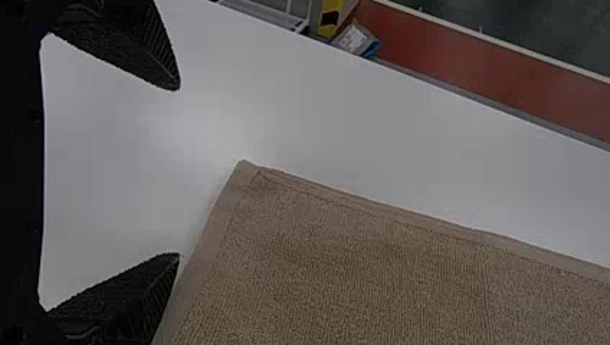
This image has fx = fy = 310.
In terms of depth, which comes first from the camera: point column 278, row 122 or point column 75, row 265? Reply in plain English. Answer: Point column 75, row 265 is closer to the camera.
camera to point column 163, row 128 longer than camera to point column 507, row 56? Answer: no
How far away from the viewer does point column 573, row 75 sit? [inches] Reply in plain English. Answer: I'd say 92.0in.
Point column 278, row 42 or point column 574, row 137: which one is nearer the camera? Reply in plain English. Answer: The nearer one is point column 278, row 42.
